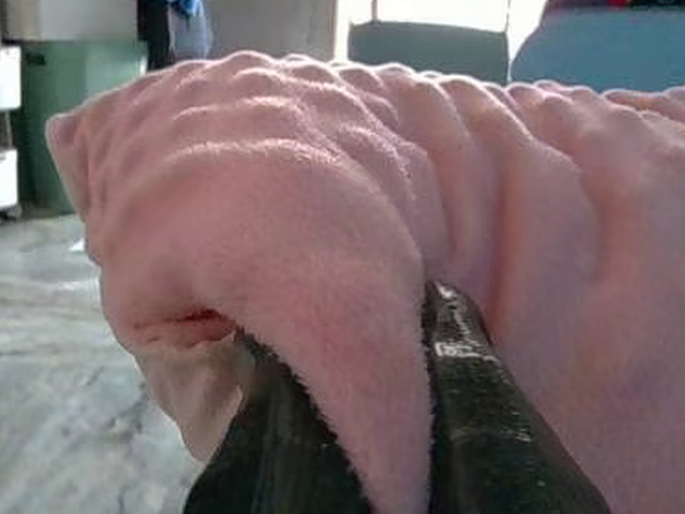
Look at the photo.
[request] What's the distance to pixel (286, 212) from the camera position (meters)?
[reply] 0.079 meters
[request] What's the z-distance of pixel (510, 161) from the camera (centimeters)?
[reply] 13.3 centimeters
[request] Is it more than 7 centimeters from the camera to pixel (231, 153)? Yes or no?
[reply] yes
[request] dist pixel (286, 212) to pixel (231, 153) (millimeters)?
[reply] 16 millimeters
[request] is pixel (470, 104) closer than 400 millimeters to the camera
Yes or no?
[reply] yes
